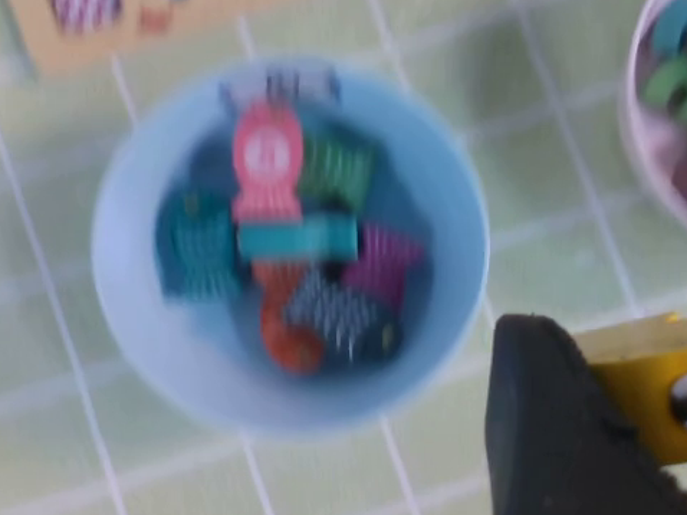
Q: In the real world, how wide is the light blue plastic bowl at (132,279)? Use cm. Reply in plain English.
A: To grasp the light blue plastic bowl at (132,279), the gripper must open about 11.8 cm.
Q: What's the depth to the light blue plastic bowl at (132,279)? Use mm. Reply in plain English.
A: The camera is separated from the light blue plastic bowl at (132,279) by 279 mm.
